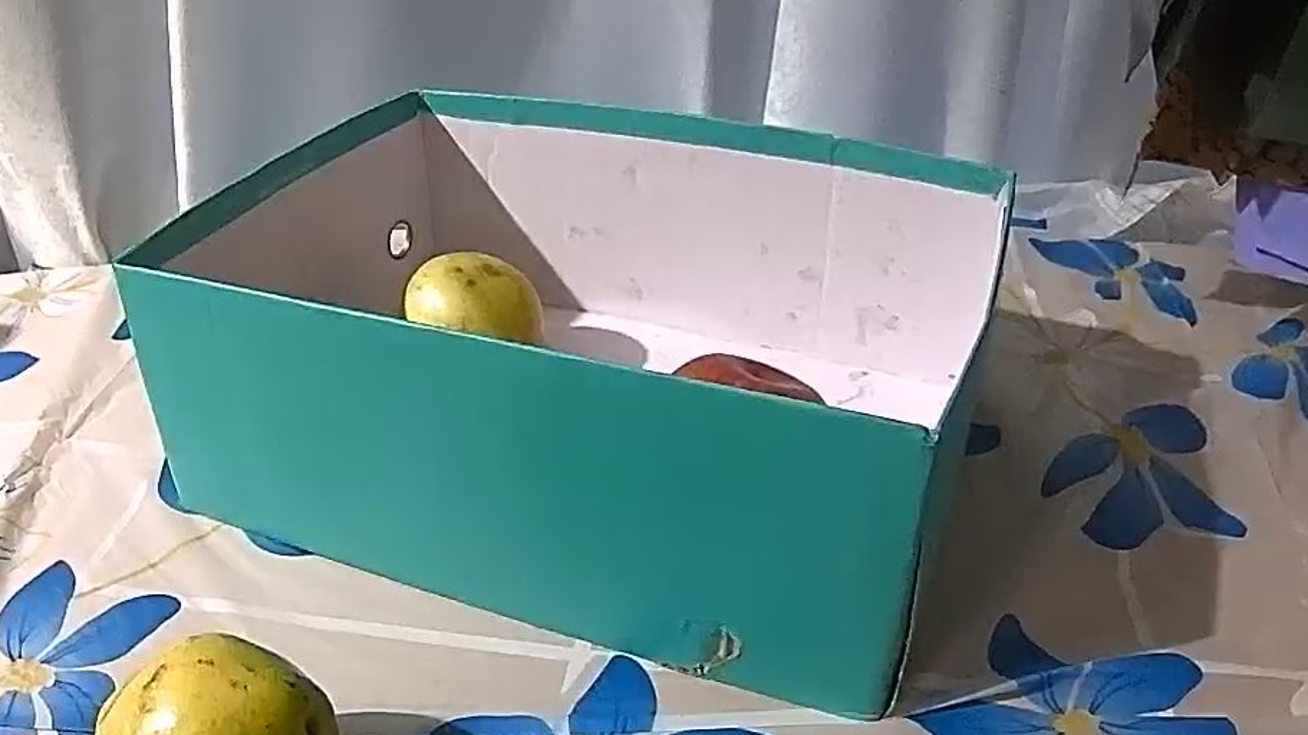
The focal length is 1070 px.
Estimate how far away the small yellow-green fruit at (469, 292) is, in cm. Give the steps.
Real span ≈ 5.9 cm
Edge pixels: (408, 281), (541, 306)
Span in pixels = √((541 − 408)² + (306 − 281)²) = 135 px
Distance from the camera = focal length × real span ÷ span in pixels = 1070 × 5.9 ÷ 135 = 46.8 cm
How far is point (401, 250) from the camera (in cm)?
51.3
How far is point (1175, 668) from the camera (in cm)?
33.5
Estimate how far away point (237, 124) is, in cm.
54.7
